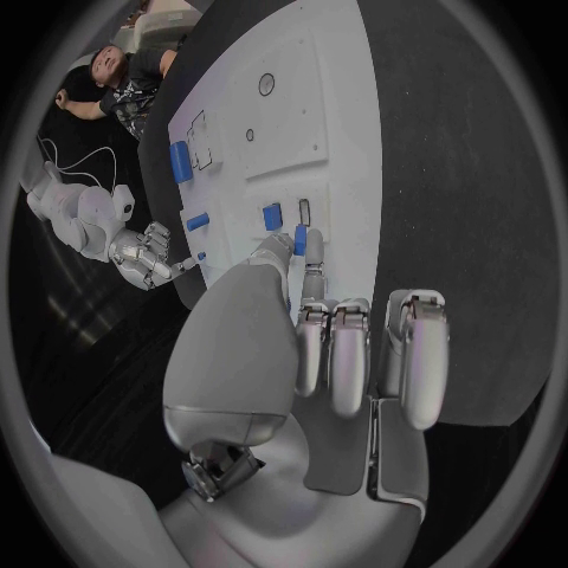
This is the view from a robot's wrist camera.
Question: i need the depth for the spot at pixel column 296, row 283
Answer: Approximately 225 millimetres

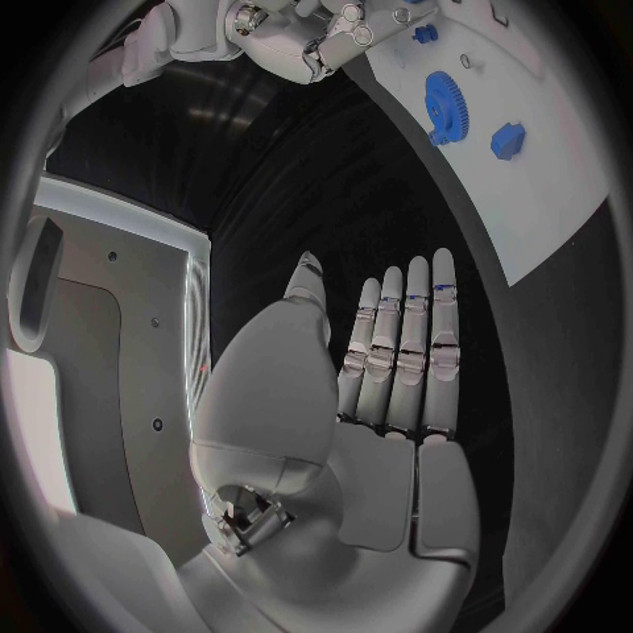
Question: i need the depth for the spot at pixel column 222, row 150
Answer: Approximately 1020 millimetres

